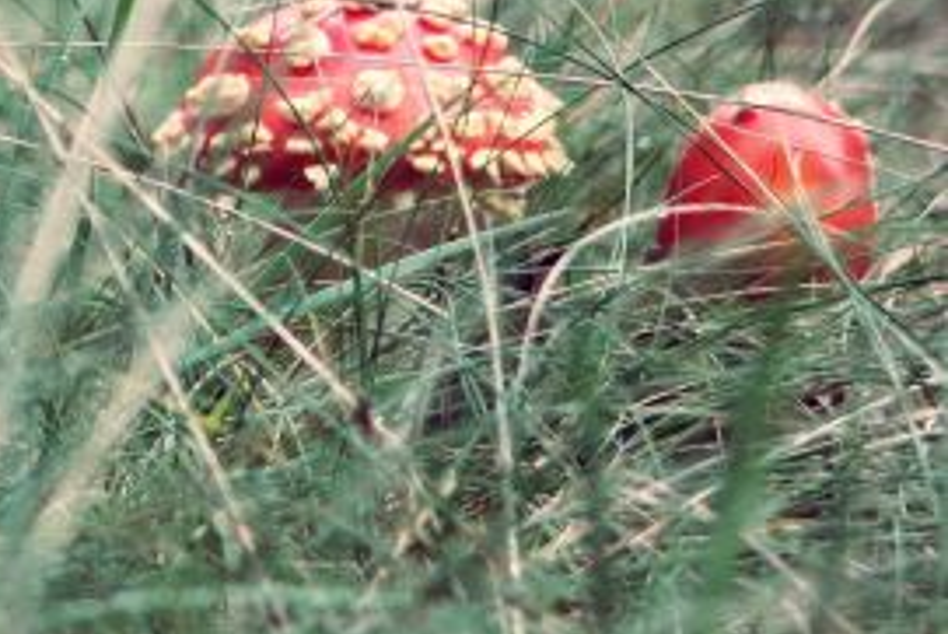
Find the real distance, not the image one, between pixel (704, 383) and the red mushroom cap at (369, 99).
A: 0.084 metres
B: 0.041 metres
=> A: 0.084 metres
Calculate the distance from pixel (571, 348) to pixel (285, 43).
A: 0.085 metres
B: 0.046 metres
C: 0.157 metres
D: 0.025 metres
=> A: 0.085 metres
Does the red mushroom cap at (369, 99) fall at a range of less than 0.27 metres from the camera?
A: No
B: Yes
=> A: No
